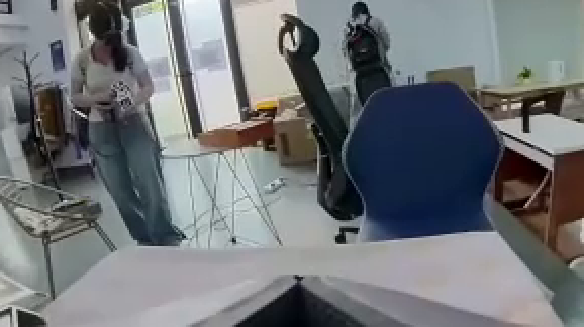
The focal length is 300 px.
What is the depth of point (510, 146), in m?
1.398
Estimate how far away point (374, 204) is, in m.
0.908
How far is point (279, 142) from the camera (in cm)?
310.3
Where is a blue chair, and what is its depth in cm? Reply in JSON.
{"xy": [421, 164], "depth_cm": 84.5}
